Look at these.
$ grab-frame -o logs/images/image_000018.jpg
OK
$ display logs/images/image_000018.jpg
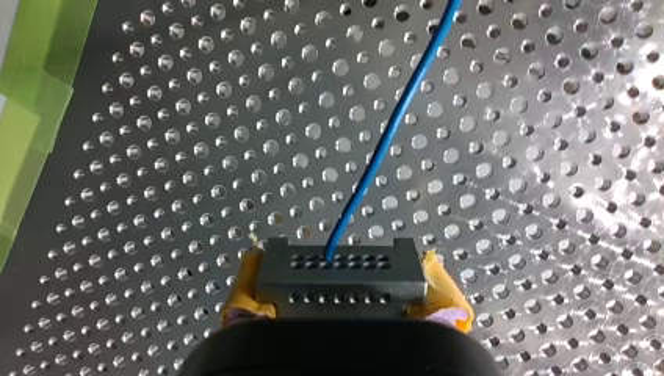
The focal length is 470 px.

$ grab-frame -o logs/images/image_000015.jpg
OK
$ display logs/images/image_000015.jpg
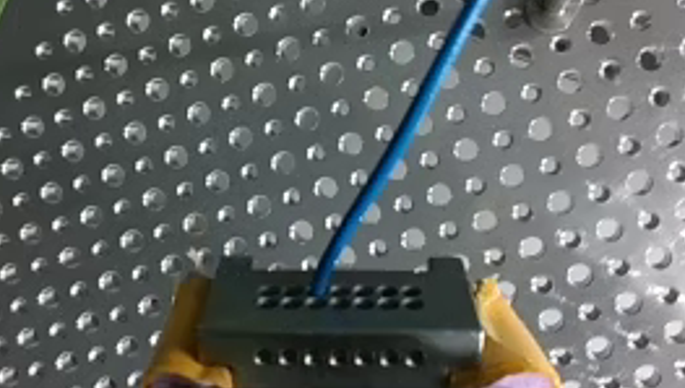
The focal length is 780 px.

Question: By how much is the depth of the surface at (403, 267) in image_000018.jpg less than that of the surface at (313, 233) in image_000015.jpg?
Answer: 7.4 inches.

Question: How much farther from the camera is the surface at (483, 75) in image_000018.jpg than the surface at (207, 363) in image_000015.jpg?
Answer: 5.6 inches.

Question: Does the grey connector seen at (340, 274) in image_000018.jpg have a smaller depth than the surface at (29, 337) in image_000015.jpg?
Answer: Yes.

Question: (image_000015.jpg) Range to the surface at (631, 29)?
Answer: 11.3 inches.

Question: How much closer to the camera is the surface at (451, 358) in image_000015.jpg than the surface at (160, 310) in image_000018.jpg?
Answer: 7.8 inches.

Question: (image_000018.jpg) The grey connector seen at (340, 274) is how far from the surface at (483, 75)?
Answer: 7.3 inches.

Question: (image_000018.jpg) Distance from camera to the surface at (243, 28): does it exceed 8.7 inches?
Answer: Yes.

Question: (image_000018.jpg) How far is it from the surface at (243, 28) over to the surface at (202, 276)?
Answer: 6.2 inches.

